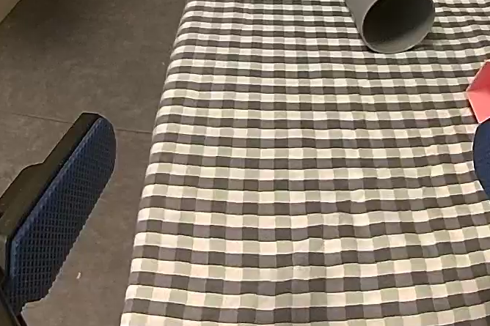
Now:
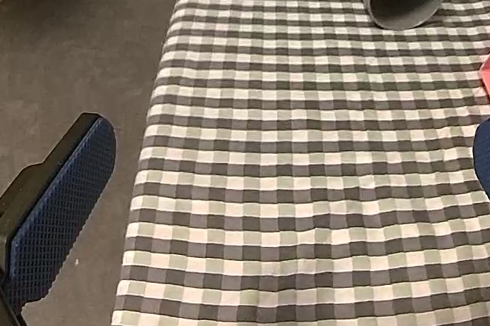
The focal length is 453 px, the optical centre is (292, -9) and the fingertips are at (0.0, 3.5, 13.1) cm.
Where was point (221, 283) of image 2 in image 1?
[222, 287]
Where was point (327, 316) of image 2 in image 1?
[320, 318]
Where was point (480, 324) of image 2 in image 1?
out of view
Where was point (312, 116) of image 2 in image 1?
[308, 135]
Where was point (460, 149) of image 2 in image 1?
[446, 166]
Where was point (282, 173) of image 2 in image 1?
[278, 187]
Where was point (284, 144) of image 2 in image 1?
[281, 161]
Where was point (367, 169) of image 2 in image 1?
[358, 184]
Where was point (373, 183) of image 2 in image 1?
[363, 197]
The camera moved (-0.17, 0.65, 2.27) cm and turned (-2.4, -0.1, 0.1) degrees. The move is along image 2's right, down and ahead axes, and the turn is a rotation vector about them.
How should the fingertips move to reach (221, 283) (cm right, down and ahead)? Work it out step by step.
Same point in image 1: (222, 287)
Lens distortion: too large to triangulate
Depth ≈ 20.2 cm
Right of the camera ≈ -3.8 cm
Down from the camera ≈ 15.5 cm
From the fingertips = (right, down, depth) - fingertips = (-3.8, 15.5, 20.2) - (0.0, 3.5, 13.1) = (-3.8, 12.0, 7.1) cm
Between the fingers? no
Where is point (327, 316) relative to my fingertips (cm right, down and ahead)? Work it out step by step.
Same point in image 1: (320, 318)
Lens distortion: too large to triangulate
Depth ≈ 18.6 cm
Right of the camera ≈ 1.8 cm
Down from the camera ≈ 16.6 cm
From the fingertips = (right, down, depth) - fingertips = (1.8, 16.6, 18.6) - (0.0, 3.5, 13.1) = (1.8, 13.1, 5.5) cm
Between the fingers? no
